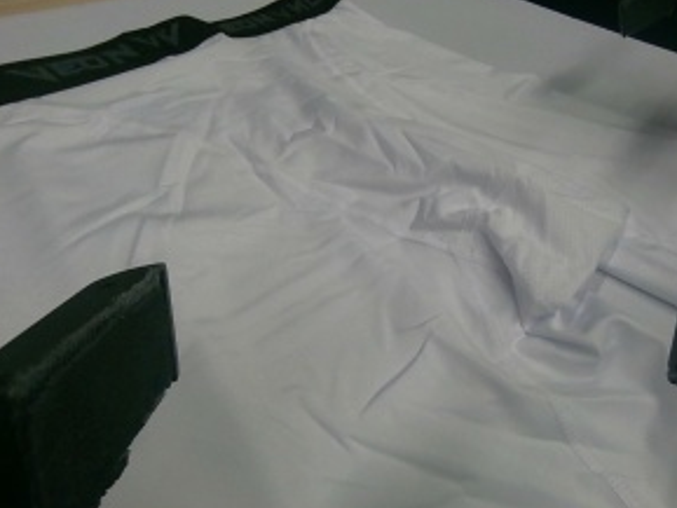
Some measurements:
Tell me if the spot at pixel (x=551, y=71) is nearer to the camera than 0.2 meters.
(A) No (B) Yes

A

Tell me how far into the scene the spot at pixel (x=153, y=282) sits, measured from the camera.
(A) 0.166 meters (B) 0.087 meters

B

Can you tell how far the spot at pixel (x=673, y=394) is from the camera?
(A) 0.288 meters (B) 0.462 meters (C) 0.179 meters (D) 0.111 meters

C

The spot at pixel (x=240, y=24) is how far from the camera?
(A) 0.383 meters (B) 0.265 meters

A

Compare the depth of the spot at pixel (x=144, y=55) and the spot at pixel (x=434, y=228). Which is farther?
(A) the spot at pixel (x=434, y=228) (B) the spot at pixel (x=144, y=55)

B

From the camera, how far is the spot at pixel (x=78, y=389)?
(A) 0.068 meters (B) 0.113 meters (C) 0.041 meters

A

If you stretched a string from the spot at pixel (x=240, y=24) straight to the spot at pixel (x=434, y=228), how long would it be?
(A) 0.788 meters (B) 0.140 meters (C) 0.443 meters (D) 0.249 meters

D

